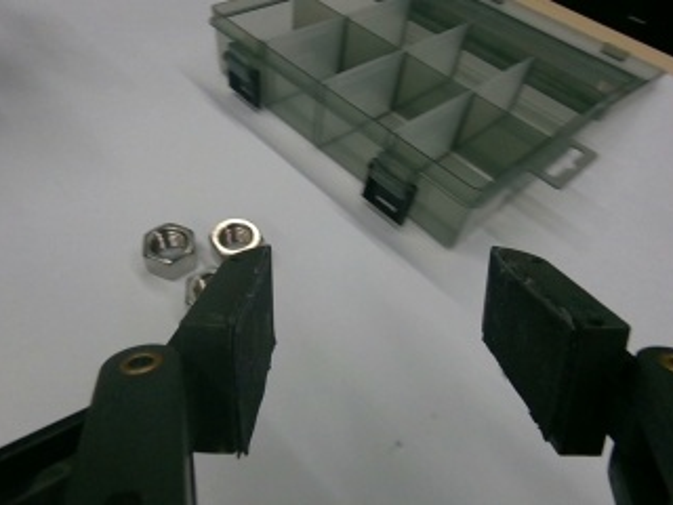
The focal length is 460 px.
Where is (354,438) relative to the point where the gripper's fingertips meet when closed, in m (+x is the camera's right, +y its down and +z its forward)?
(-0.003, 0.061, 0.052)

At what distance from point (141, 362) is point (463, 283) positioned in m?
0.17

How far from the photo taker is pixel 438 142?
0.25m

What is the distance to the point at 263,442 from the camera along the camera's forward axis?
16.1 cm

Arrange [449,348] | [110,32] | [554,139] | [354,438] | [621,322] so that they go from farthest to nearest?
[110,32], [554,139], [449,348], [354,438], [621,322]

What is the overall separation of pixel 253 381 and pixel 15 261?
0.553 feet

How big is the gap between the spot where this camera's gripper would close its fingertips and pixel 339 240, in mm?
109

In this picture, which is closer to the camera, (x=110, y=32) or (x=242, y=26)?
(x=242, y=26)

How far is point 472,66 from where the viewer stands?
1.014 ft

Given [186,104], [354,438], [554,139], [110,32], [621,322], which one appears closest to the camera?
[621,322]

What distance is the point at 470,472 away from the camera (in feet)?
0.53

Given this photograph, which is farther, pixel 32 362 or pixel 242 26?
pixel 242 26

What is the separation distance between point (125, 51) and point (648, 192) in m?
0.34

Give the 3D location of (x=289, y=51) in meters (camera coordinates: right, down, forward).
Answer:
(-0.027, -0.116, 0.264)

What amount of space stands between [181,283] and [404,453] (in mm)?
113

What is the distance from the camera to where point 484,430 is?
17.1cm

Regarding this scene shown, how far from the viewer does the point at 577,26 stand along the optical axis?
41.2 cm

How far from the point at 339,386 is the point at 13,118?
9.05 inches

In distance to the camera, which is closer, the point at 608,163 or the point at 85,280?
the point at 85,280

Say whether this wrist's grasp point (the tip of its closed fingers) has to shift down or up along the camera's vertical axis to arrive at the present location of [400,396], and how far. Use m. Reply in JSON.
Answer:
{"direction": "down", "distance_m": 0.049}

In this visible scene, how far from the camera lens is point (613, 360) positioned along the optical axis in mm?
70

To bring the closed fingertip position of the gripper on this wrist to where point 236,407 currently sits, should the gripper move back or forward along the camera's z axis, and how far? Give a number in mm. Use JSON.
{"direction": "back", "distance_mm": 40}

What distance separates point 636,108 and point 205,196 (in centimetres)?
30.7

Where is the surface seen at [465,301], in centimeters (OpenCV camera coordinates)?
(5.8, 2.2, 20.6)

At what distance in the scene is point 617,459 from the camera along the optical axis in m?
0.07

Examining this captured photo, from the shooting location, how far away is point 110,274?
19.6 cm

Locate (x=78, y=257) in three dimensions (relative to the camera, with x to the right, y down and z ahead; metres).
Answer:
(-0.112, 0.002, 0.199)
